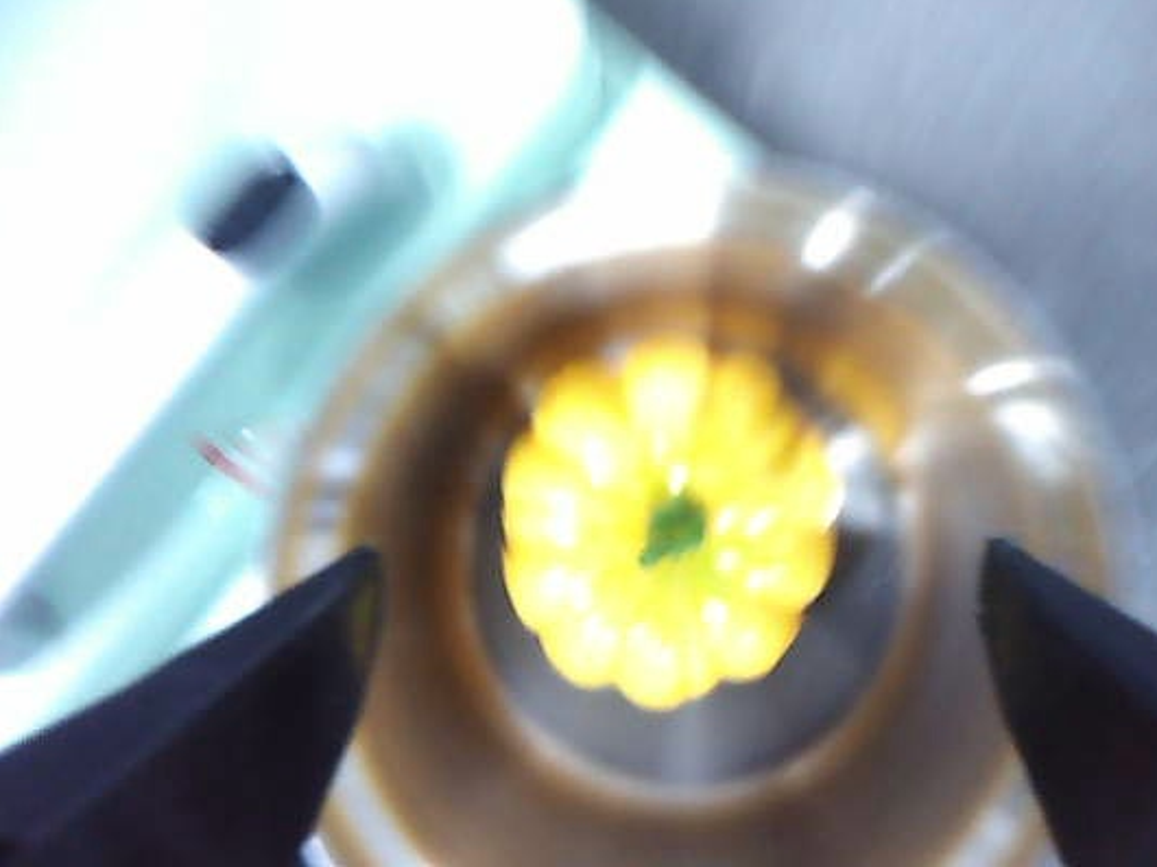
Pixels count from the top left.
Would you say the pumpkin is wider than 17 centimetres?
(A) Yes
(B) No
B
So how far away from us is the pumpkin in this picture?
(A) 35.9 centimetres
(B) 20.7 centimetres
B
